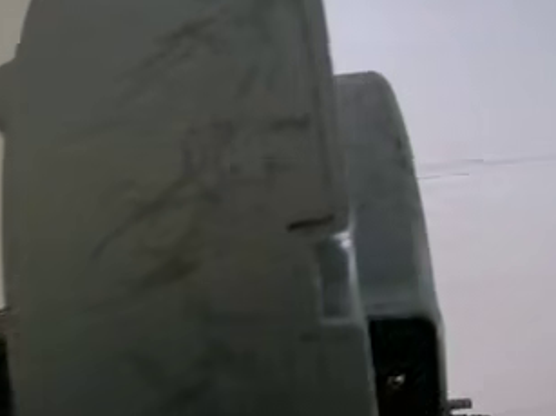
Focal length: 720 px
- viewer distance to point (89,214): 6.3 centimetres.
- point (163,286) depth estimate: 6.1 centimetres.
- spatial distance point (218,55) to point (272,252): 2.0 centimetres.
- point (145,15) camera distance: 7.2 centimetres.
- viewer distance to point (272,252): 6.1 centimetres.
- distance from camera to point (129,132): 6.5 centimetres.
